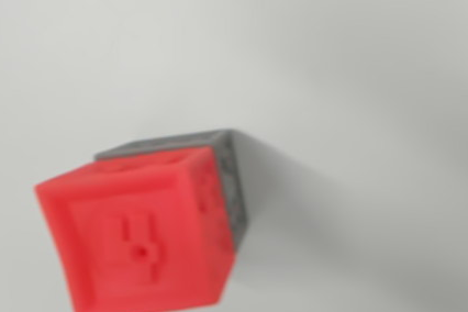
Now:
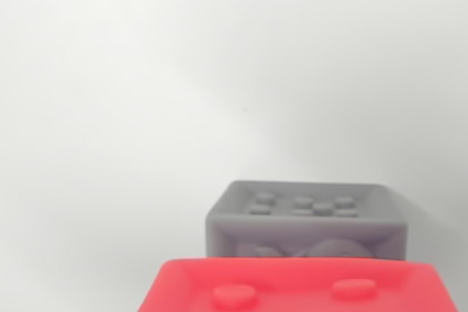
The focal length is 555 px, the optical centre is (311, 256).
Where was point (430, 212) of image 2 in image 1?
[266, 142]
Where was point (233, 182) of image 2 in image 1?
[129, 142]
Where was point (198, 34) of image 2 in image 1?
[88, 49]
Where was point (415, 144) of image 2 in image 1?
[245, 97]
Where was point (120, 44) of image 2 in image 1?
[40, 64]
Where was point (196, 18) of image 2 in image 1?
[84, 39]
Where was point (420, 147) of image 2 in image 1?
[248, 99]
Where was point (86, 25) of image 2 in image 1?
[17, 56]
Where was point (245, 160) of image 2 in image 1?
[136, 127]
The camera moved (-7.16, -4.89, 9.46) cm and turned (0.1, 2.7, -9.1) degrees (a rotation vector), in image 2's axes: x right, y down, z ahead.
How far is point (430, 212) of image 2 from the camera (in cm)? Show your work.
In image 1: (266, 142)
Lens distortion: small
With the camera's turn undone = (266, 142) rotated by (-0.1, -2.7, 9.1) degrees = (258, 135)
Disparity in x = 258 - 430 = -172 px
Pixels from centre = 258 - 311 = -53 px
Depth = (focal length * move right - pixels from centre * move ahead) / disparity = (555 * (-7.16) - (-53) * 9.46) / (-172) = (-3973.8 - (-501.38)) / (-172) = -3472.42 / (-172) = 20.2 cm
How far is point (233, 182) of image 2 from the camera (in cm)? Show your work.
In image 1: (129, 142)
Lens distortion: small
With the camera's turn undone = (129, 142) rotated by (-0.1, -2.7, 9.1) degrees = (120, 111)
Disparity in x = 120 - 233 = -113 px
Pixels from centre = 120 - 311 = -191 px
Depth = (focal length * move right - pixels from centre * move ahead) / disparity = (555 * (-7.16) - (-191) * 9.46) / (-113) = (-3973.8 - (-1806.86)) / (-113) = -2166.94 / (-113) = 19.2 cm
